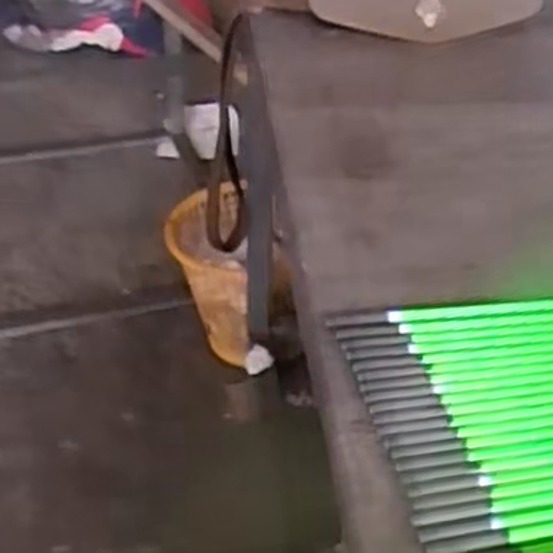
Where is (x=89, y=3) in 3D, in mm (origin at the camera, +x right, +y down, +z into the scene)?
(-448, -648, 2451)

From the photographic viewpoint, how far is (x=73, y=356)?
66.95 inches

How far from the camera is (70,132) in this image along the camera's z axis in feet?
7.71

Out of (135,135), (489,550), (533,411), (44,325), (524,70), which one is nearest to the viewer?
(489,550)

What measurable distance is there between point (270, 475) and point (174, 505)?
0.515 ft

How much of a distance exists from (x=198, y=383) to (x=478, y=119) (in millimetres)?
963

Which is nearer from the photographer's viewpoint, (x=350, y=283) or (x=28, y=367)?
(x=350, y=283)

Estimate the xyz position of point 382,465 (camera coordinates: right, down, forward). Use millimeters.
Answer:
(55, 98, 499)

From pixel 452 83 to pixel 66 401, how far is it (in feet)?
3.24

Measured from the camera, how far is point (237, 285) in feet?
5.25

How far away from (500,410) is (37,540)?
1.06m

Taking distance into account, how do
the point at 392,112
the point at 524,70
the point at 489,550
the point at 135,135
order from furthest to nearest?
the point at 135,135 → the point at 524,70 → the point at 392,112 → the point at 489,550

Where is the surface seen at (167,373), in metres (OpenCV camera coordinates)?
(-0.189, 0.170, 1.690)

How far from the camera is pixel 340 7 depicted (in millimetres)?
1129

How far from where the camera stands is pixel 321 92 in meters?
0.87

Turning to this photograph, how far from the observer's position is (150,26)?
249.9 centimetres

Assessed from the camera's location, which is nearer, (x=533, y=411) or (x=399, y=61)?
(x=533, y=411)

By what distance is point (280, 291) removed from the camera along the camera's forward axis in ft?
5.29

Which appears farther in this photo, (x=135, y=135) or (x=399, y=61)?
(x=135, y=135)

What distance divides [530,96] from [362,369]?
42.0 centimetres

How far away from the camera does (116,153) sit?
7.512 feet

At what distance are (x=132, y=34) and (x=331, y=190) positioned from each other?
6.273 ft

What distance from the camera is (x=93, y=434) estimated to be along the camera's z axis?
1.60 m
